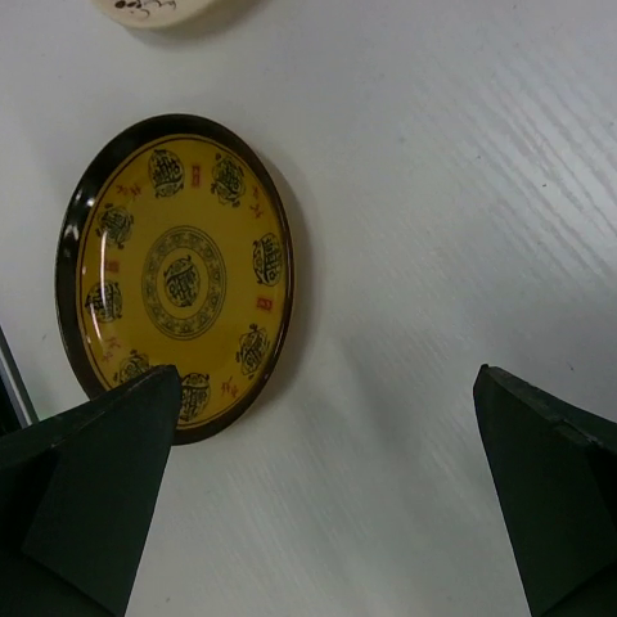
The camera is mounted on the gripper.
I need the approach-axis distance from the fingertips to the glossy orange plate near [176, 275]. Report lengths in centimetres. Approx. 8.8 cm.
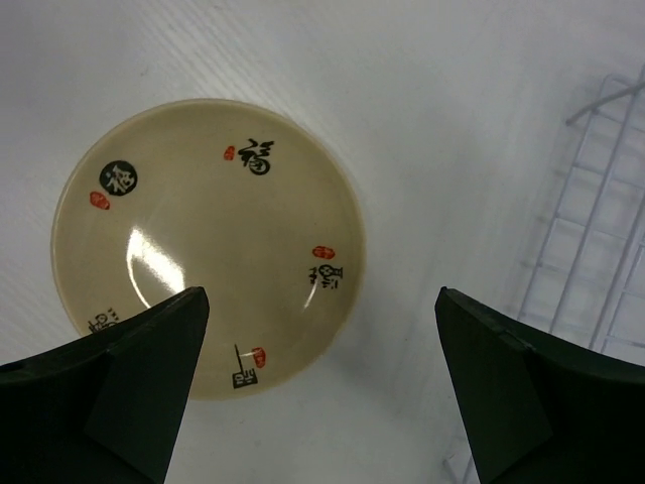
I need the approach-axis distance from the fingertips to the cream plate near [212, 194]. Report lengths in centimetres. Approx. 7.0 cm.
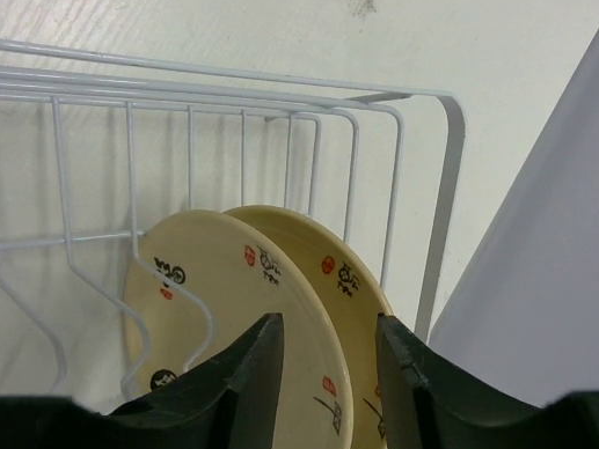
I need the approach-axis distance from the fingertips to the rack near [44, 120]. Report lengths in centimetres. Approx. 10.1 cm.
